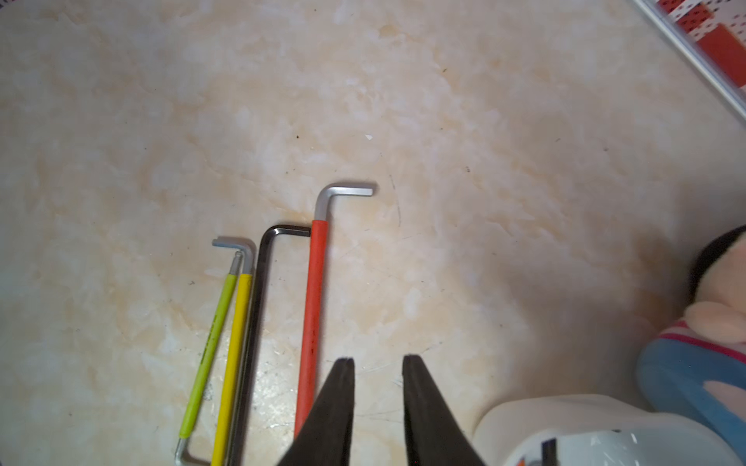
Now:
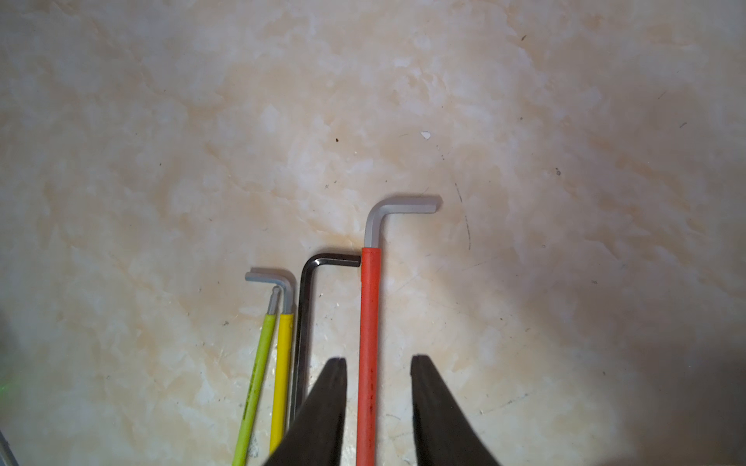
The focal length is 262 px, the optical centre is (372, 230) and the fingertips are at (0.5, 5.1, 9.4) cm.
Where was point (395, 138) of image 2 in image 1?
[344, 138]
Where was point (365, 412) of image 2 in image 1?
[306, 356]
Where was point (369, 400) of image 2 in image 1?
[310, 344]
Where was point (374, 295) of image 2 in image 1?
[320, 258]
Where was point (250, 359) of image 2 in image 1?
[211, 313]
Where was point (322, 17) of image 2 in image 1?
[291, 43]
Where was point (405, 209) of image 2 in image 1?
[349, 192]
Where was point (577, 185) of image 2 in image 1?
[482, 180]
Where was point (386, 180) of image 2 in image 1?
[335, 170]
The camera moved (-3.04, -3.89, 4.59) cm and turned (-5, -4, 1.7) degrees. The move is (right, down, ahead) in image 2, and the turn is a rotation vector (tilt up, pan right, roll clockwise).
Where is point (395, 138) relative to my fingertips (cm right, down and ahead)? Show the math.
Match in image 1: (344, 138)
Lens distortion: small
Without the rotation = (344, 138) rotated by (5, 4, -1.7) degrees = (359, 113)
Shift in x = 359 - 395 = -36 px
Pixels from centre = 359 - 372 = -13 px
Depth = (focal length × move right - pixels from centre × move ahead) / shift = (262 × (-3.04) - (-13) × 4.59) / (-36) = (-796.48 - (-59.67)) / (-36) = -736.81 / (-36) = 20.5 cm
Right of the camera ≈ 1.8 cm
Down from the camera ≈ -6.7 cm
Offset = (right, down, depth) - fingertips = (1.8, -6.7, 20.5) - (0.5, 5.1, 9.4) = (1.3, -11.8, 11.1) cm
If I closed now, would that point be between the fingertips? no
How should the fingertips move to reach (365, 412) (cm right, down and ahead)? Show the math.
Match in image 1: (306, 356)
Lens distortion: small
Without the rotation = (306, 356) rotated by (5, 4, -1.7) degrees = (330, 329)
Shift in y = 329 - 412 = -83 px
Pixels from centre = 329 - 230 = 99 px
Depth = (focal length × move down - pixels from centre × move ahead) / shift = (262 × (-3.89) - 99 × 4.59) / (-83) = (-1019.18 - 454.41) / (-83) = -1473.59 / (-83) = 17.8 cm
Right of the camera ≈ -0.5 cm
Down from the camera ≈ 11.6 cm
Offset = (right, down, depth) - fingertips = (-0.5, 11.6, 17.8) - (0.5, 5.1, 9.4) = (-1.0, 6.5, 8.4) cm
If I closed now, would that point be between the fingertips? no
